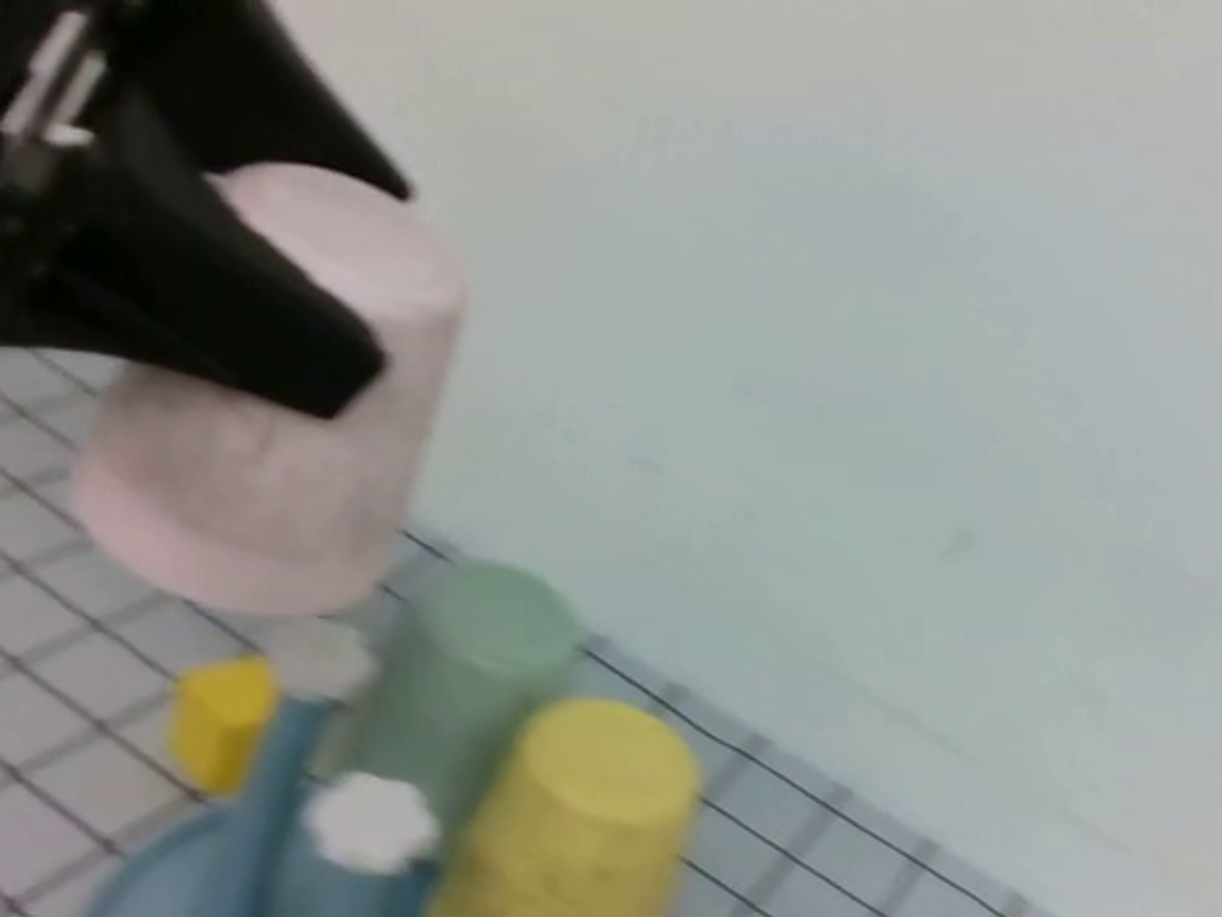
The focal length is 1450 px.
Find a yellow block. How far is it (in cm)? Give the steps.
Position in the image: (227, 699)
Edges: (223, 663), (223, 793)
Apparent size = 793 - 663 = 130 px
True size: about 4.3 cm
Distance = focal length * true size / apparent size = 1450 * 4.3 / 130 = 48.0 cm
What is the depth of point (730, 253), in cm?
54.5
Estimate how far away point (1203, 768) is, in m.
0.55
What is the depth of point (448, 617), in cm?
41.4
